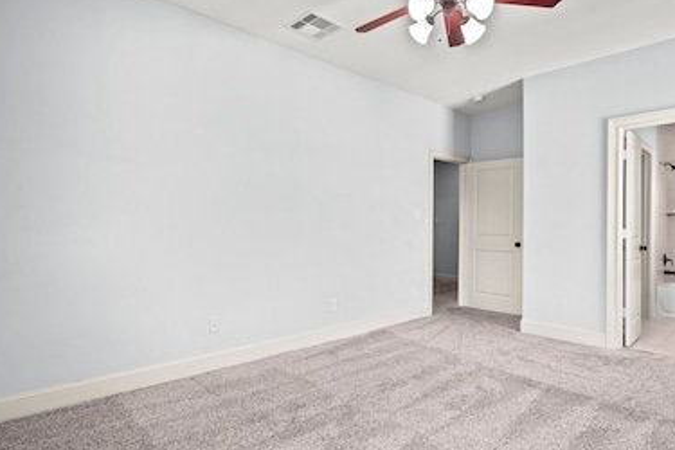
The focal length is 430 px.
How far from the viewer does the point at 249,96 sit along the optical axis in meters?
3.72

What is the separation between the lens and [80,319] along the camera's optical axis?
9.40 ft

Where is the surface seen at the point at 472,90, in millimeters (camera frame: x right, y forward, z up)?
(1642, 5043, 1598)

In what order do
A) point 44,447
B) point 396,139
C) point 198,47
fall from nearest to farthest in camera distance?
point 44,447 → point 198,47 → point 396,139

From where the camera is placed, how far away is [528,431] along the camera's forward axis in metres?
2.29

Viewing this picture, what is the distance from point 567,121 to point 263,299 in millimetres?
3448

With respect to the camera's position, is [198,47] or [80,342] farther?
[198,47]

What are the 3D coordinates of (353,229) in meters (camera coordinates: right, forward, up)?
(0.20, 4.55, -0.05)

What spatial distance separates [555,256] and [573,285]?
0.33 meters

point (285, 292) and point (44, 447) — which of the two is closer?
point (44, 447)

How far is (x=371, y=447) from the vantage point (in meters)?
2.17

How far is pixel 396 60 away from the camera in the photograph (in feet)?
13.7

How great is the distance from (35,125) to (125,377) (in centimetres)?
170

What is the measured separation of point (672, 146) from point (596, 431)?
16.7 feet

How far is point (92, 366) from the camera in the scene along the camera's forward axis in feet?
9.56

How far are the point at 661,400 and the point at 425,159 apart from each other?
352 cm

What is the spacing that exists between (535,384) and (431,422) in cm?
104

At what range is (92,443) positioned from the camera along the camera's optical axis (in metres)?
2.32

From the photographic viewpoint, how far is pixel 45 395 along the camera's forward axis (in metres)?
2.72

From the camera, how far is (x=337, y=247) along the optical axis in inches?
173

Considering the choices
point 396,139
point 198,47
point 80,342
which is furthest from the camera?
point 396,139

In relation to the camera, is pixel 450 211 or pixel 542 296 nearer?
pixel 542 296

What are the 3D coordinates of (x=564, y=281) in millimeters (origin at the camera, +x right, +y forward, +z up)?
(2326, 4202, -579)
